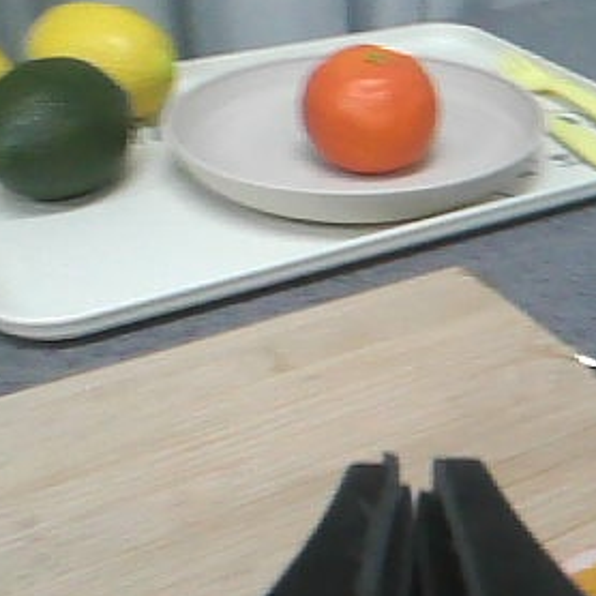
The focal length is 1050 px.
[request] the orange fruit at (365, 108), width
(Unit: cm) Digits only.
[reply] 6.7
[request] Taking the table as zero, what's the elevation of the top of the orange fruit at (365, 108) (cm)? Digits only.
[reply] 6.3
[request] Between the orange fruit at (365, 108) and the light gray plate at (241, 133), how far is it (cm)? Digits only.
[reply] 10.1
